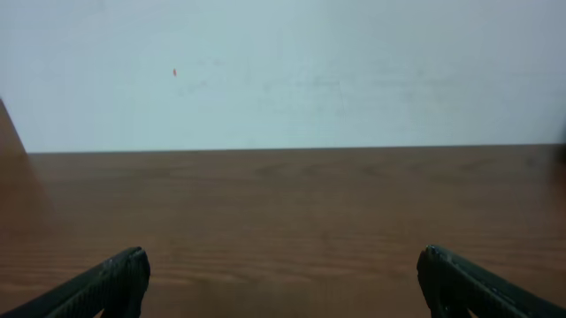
Is point x=508, y=147 farther from the camera than point x=501, y=48?
a: Yes
b: No
-> a: Yes
what is distance of point x=225, y=276 to the camera
a: 33 centimetres
b: 21 centimetres
-> a: 33 centimetres
Is the camera more than 26 centimetres away from point x=439, y=85?
a: No
b: Yes
-> b: Yes
